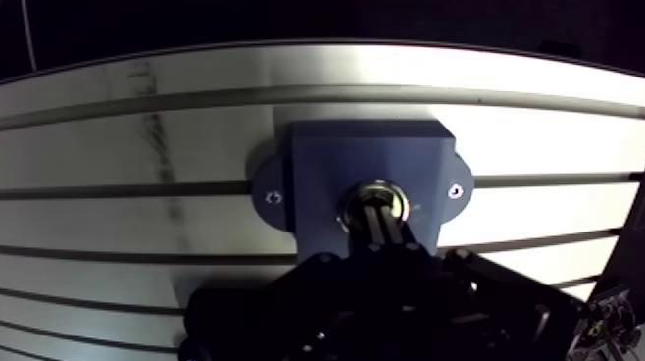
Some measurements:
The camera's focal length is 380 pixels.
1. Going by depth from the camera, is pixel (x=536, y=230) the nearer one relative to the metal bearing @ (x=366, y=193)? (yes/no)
No
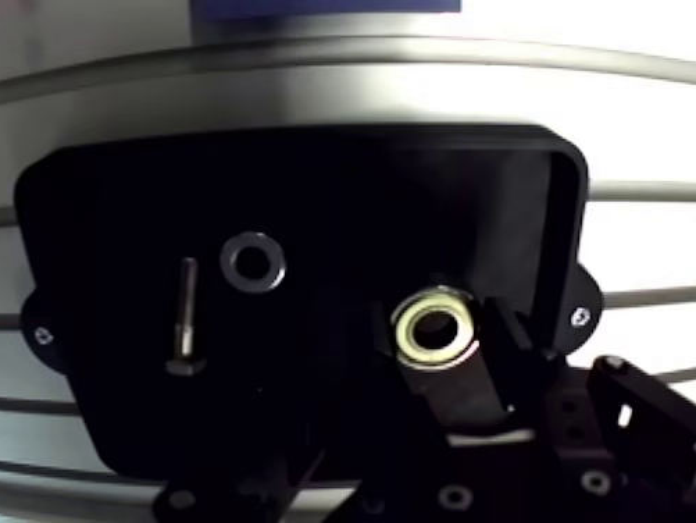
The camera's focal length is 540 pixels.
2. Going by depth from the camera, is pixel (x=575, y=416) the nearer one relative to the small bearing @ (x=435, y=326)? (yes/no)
Yes
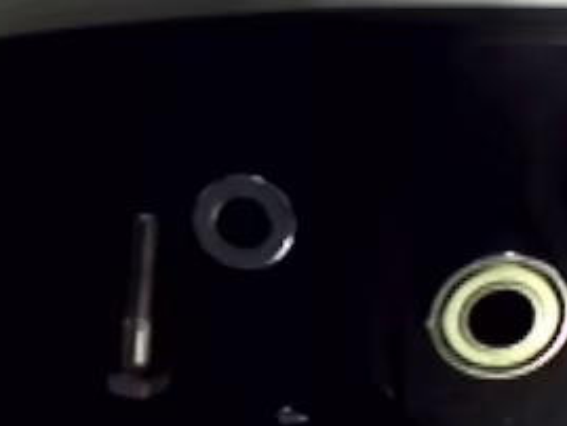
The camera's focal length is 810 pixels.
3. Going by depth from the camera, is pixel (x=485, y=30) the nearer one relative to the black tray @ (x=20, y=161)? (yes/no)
Yes
